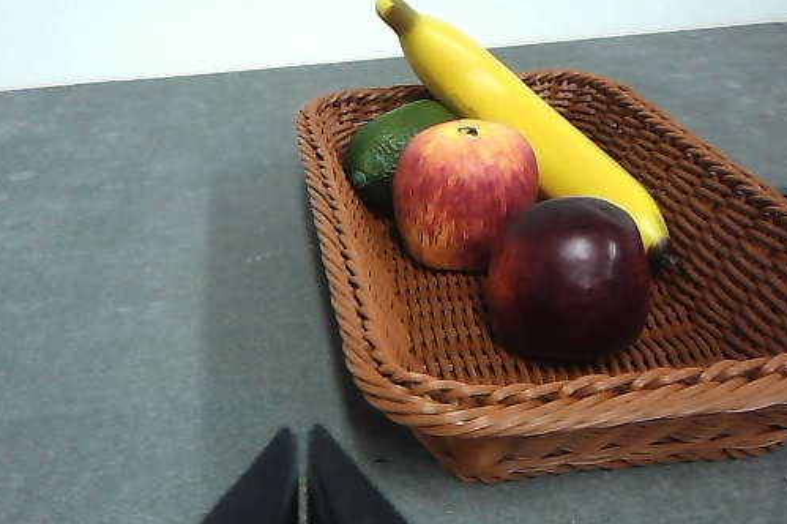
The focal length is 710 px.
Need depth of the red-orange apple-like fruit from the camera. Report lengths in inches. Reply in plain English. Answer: The distance between the lens and the red-orange apple-like fruit is 12.7 in.
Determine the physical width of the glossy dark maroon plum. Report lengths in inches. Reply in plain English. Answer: The physical width of the glossy dark maroon plum comes out to 2.4 in.
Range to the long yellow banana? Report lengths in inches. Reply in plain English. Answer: The long yellow banana is at a depth of 15.1 in.
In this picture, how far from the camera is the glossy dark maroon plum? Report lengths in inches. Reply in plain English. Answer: The glossy dark maroon plum sits 10.3 in from the camera.
